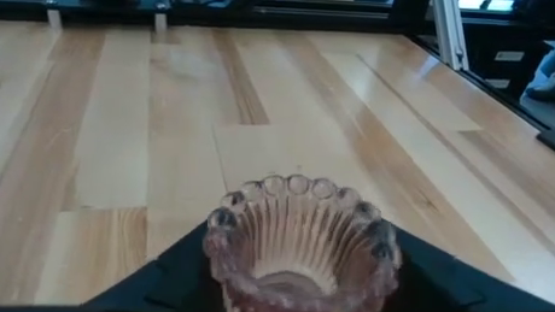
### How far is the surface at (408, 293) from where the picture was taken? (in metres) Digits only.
0.074

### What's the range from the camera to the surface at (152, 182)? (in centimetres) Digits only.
22.9

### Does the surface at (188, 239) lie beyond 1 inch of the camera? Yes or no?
Yes.

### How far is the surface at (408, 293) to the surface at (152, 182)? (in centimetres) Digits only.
18.4

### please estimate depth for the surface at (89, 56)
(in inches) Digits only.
14.3

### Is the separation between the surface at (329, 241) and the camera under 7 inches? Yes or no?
Yes.

